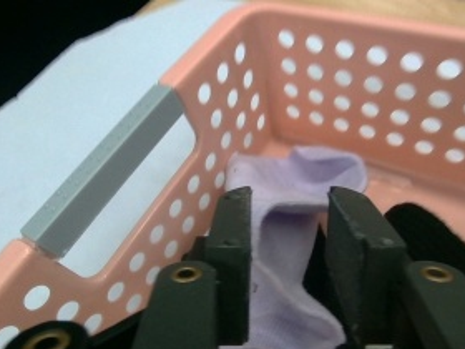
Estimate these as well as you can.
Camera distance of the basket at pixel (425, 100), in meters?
approximately 0.161 m
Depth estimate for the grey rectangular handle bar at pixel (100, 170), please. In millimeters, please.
approximately 130 mm
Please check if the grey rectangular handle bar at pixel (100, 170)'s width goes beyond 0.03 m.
no
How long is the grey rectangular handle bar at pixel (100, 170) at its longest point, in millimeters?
approximately 76 mm
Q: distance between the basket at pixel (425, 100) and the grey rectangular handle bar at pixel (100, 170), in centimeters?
approximately 13.9 cm
